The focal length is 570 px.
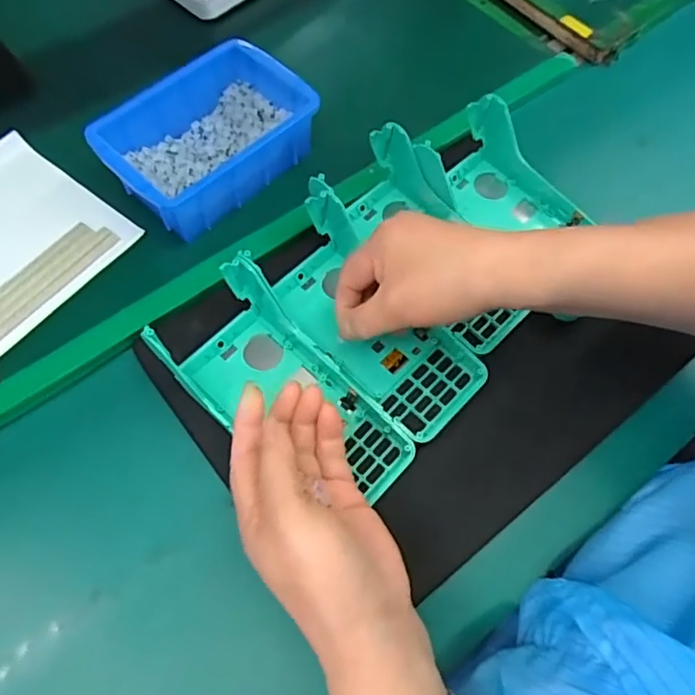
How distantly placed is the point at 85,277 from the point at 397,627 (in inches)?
12.33

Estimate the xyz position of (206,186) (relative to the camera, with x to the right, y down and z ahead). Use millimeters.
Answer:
(-97, -111, 390)

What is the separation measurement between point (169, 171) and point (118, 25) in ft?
0.748

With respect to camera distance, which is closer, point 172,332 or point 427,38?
point 172,332

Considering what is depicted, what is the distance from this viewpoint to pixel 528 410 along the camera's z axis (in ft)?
1.324

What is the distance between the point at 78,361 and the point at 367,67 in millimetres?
358

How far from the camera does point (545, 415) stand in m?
0.401

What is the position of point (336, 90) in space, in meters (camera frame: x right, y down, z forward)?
(-0.010, -0.232, 0.514)

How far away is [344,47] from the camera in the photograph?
1.713 feet

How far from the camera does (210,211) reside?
0.410 metres

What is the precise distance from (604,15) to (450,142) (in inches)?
9.10

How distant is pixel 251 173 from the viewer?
0.413 metres

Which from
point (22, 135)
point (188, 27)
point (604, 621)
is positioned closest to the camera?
point (604, 621)

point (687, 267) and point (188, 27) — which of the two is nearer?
point (687, 267)

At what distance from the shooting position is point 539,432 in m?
0.403

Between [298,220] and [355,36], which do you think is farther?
[355,36]

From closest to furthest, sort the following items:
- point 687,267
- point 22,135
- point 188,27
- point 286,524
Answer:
point 286,524, point 687,267, point 22,135, point 188,27

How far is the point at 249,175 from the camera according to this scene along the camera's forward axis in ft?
1.358

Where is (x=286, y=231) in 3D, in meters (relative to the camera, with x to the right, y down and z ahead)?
(-0.046, -0.087, 0.424)

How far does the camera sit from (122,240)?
0.421 m

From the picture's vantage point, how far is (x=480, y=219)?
0.447 m

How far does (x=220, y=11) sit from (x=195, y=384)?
0.356 meters

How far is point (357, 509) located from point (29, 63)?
482 mm
